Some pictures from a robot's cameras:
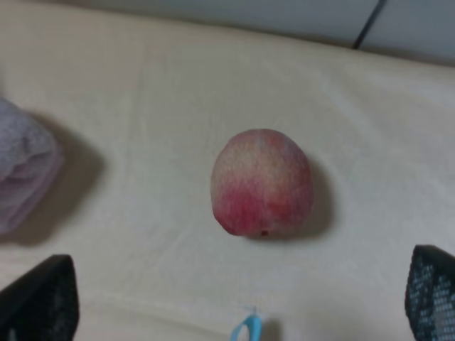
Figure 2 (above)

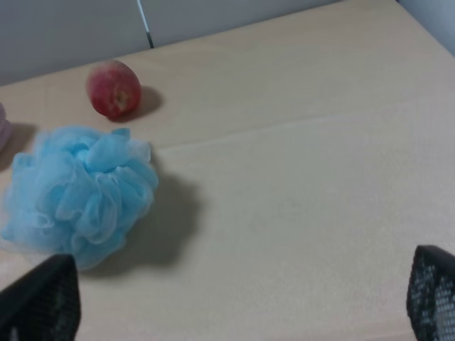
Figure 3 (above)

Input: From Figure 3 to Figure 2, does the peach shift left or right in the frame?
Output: right
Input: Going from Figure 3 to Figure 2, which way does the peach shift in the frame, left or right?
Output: right
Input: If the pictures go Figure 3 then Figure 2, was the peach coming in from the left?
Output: yes
